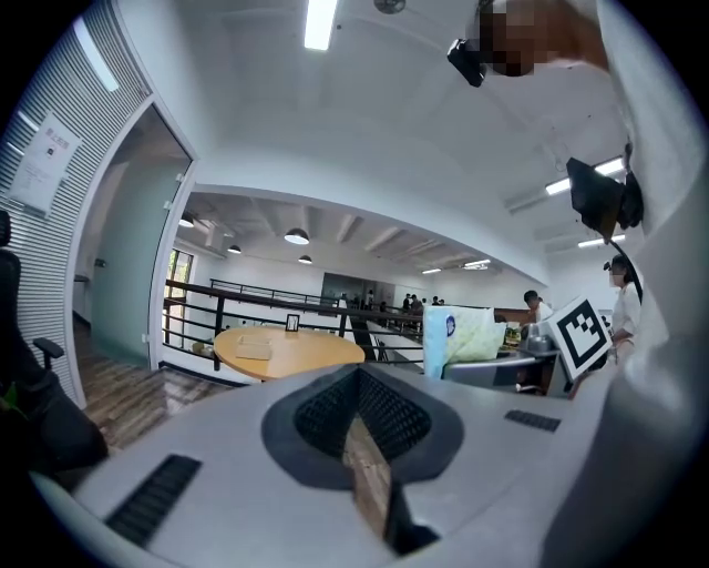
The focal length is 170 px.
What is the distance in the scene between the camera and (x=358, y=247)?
6.535 metres

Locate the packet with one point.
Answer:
(459,340)

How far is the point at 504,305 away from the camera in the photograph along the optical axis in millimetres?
4278

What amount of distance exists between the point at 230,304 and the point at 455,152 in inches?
288.24

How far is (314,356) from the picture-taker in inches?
33.85

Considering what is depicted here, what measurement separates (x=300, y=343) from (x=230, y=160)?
6.886 ft

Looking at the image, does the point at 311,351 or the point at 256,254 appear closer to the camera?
the point at 311,351

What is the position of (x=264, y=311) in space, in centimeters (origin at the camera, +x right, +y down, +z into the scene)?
(-311.8, 101.6, 536.4)

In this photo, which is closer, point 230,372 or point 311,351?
point 311,351

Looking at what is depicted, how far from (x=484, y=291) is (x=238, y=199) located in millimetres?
8130

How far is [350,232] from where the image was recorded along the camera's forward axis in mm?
5730

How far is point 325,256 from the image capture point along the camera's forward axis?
6.339m

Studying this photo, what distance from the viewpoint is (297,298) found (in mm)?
6033

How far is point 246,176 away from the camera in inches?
56.15

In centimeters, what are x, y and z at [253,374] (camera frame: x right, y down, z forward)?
(-40.4, 37.1, 56.1)

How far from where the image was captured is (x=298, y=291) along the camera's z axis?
6042mm

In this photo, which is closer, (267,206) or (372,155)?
(372,155)

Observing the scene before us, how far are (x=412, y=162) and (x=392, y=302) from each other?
555.5 cm
